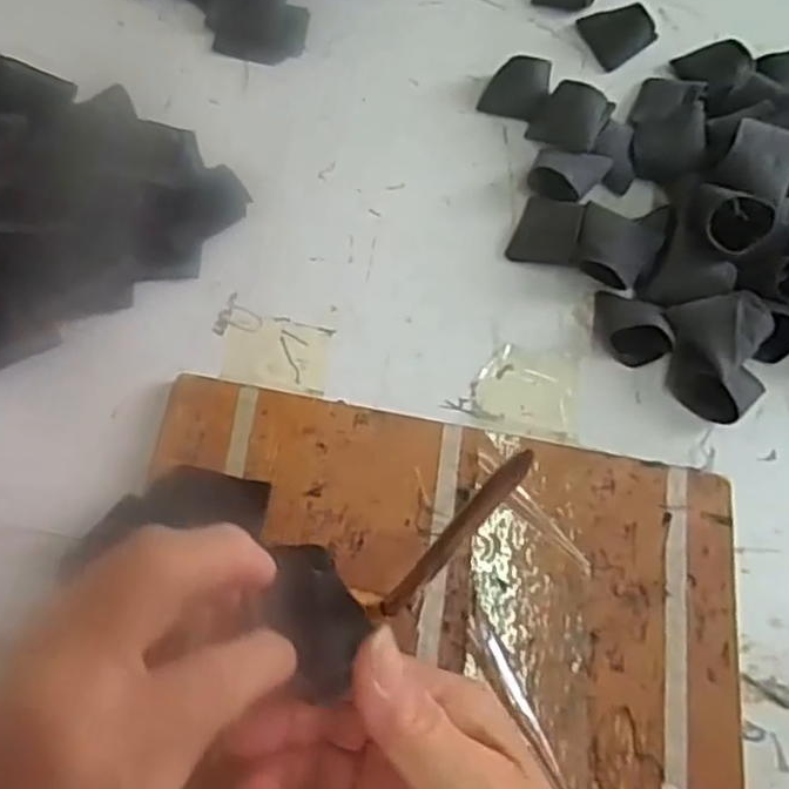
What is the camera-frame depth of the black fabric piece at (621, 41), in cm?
49.0
